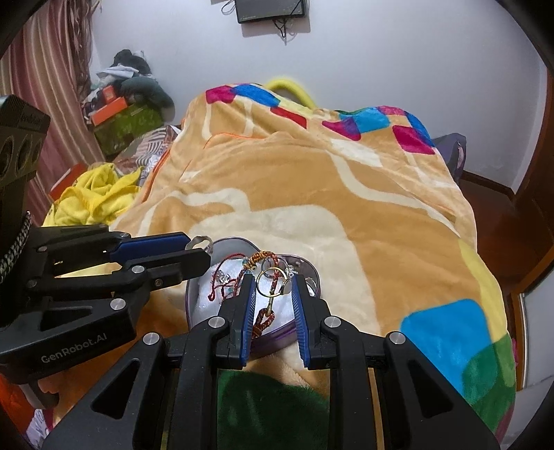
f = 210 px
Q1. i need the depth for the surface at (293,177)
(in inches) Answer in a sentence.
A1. In camera coordinates, the surface at (293,177) has a depth of 9.7 inches.

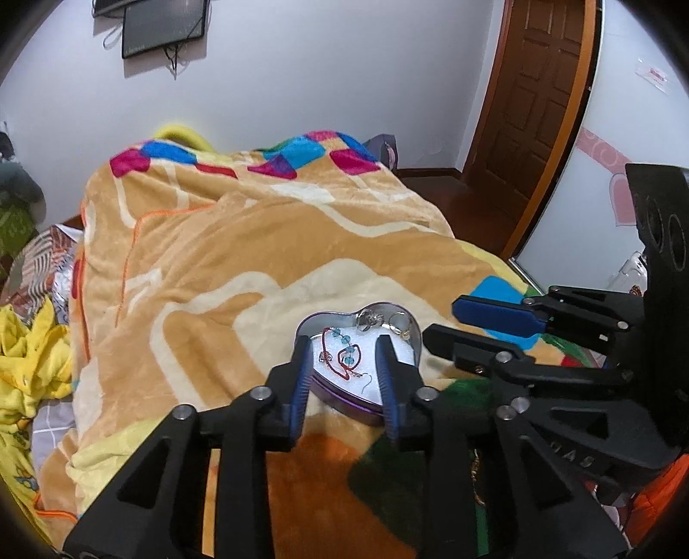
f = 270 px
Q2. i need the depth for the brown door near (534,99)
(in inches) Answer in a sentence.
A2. In camera coordinates, the brown door near (534,99) has a depth of 43.3 inches.

